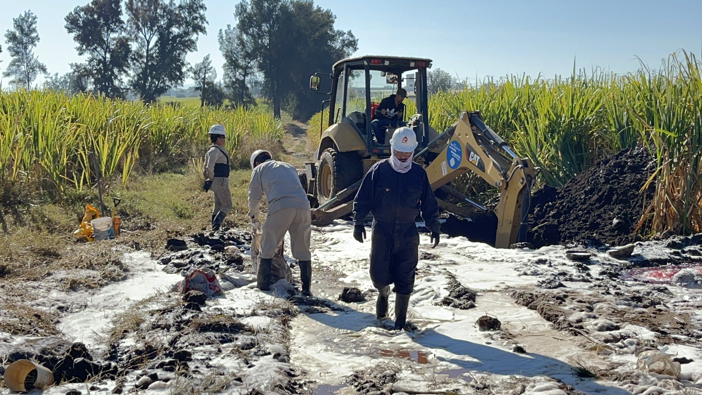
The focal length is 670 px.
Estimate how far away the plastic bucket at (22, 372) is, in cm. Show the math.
Edge pixels: (3, 379), (51, 371)
Actual span: about 28.3 cm
Span in the image = sqrt((51 - 3)^2 + (379 - 371)^2) = 49 px
Distance = focal length * actual span / span in the image = 670 * 28.3 / 49 = 387.0 cm
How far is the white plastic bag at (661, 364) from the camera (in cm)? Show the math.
Edge pixels: (637, 356), (680, 364)
Actual span: about 26.7 cm
Span in the image = sqrt((680 - 637)^2 + (364 - 356)^2) = 44 px
Distance = focal length * actual span / span in the image = 670 * 26.7 / 44 = 406.6 cm
